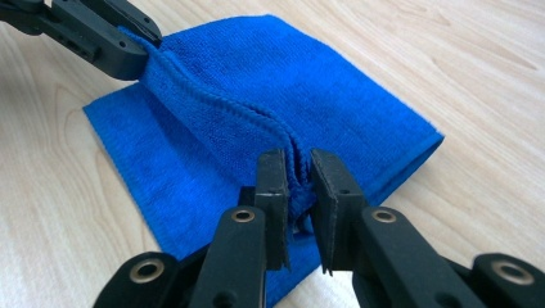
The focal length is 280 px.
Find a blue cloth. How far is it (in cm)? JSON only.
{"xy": [247, 90], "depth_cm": 16.6}
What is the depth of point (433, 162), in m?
0.167
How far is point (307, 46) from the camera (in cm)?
17.3
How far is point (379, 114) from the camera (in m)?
0.141
